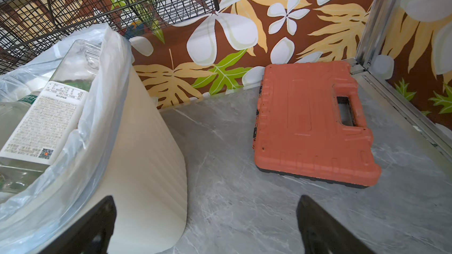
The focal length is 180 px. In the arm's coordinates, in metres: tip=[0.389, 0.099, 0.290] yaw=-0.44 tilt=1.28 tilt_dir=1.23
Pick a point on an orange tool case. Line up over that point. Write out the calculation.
Orange tool case: at (303, 142)
Spot straight below the gripper: below the image
Error right in the image ~ 0.121 m
Error up in the image ~ 0.160 m
Image right, in the arm's axes = (cos(yaw), sin(yaw)) = (cos(-0.44), sin(-0.44)) = (0.905, -0.426)
Image up, in the arm's axes = (-sin(yaw), cos(yaw)) = (0.426, 0.905)
Move = error right * image right + error up * image up = 0.121 * (0.905, -0.426) + 0.160 * (0.426, 0.905) = (0.178, 0.093) m
Target = tip + move = (0.389, 0.099) + (0.178, 0.093) = (0.567, 0.192) m
Distance to move = sqrt(0.178**2 + 0.093**2) = 0.201 m
Lined up to begin with (within 0.02 m)? 0.201 >= 0.02, so no
